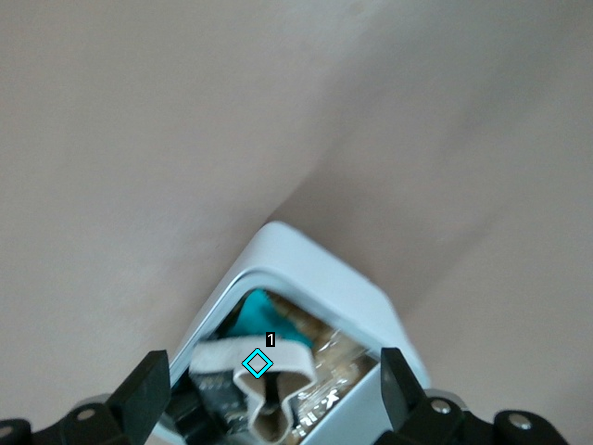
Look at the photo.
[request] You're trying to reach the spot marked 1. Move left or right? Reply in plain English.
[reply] I'm going with left.
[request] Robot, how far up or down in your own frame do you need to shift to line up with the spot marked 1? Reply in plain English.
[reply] It's 4.4 cm down.
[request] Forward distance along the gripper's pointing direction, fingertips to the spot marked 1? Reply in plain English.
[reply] Close to 7.3 cm.
